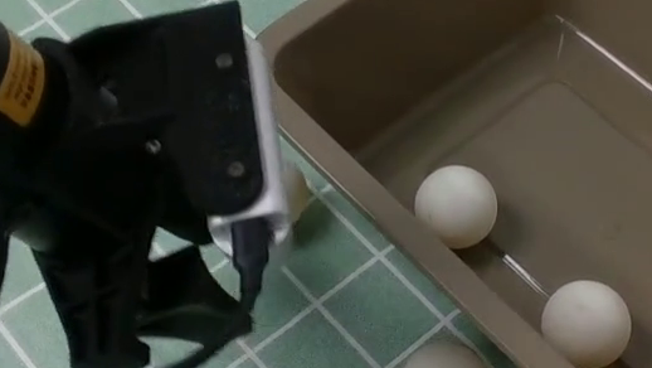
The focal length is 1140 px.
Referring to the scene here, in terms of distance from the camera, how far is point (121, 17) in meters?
0.653

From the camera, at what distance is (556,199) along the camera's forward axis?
56.6 cm

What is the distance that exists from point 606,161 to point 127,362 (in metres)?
0.285

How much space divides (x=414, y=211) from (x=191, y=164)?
19.0 centimetres

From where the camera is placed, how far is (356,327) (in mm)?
537

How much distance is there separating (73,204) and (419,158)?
0.787 feet

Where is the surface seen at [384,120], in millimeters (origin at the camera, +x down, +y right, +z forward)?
(-33, 30, 592)

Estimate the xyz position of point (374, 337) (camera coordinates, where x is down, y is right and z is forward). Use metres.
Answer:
(0.072, 0.023, 0.534)

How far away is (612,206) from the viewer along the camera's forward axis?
1.844 feet

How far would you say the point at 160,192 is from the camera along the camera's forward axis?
41.6 cm

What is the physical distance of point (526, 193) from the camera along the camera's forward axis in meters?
0.570

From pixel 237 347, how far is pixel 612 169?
20.9 cm

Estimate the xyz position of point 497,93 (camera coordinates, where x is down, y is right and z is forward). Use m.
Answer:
(-0.048, 0.092, 0.605)

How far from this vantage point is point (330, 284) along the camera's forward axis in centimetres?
55.1

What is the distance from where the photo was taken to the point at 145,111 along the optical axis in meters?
0.387

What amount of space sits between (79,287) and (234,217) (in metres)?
0.070

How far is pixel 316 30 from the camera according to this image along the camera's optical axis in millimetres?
525
